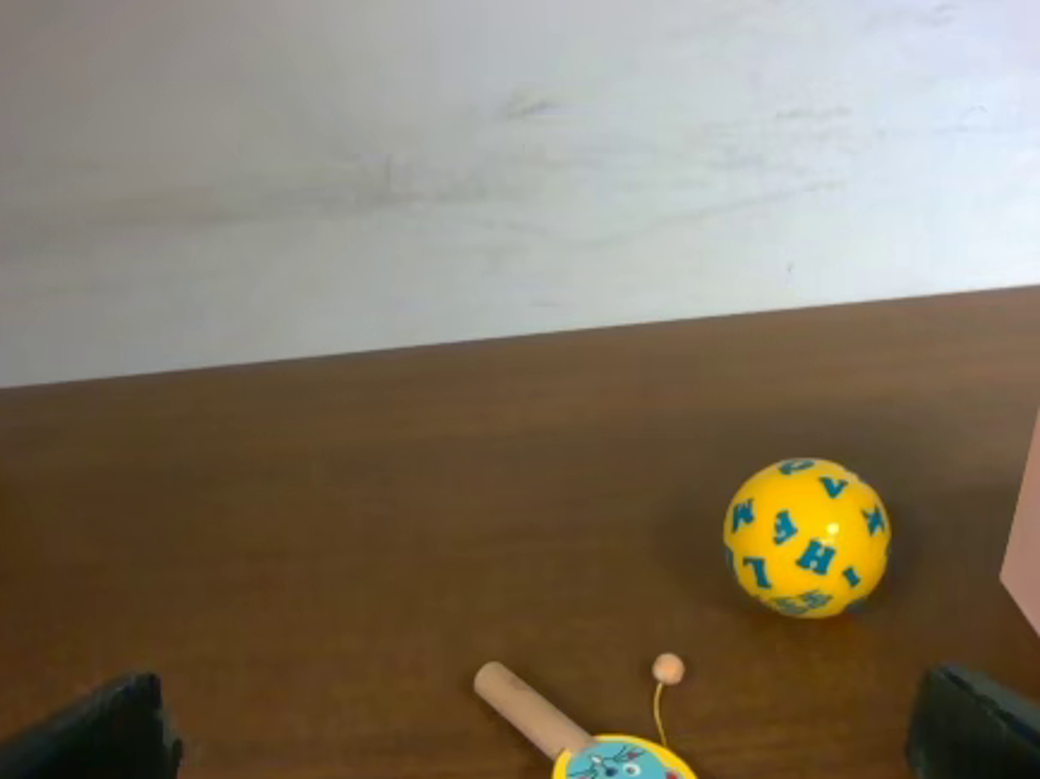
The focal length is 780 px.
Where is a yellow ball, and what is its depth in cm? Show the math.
Location: (803, 530)
Edges: (724, 538), (890, 538)
Apparent size = 890 - 724 = 166 px
Physical size ~ 6.7 cm
Distance from the camera = focal length * physical size / apparent size = 780 * 6.7 / 166 = 31.5 cm
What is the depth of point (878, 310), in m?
0.607
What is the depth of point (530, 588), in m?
0.379
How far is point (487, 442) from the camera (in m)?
0.503
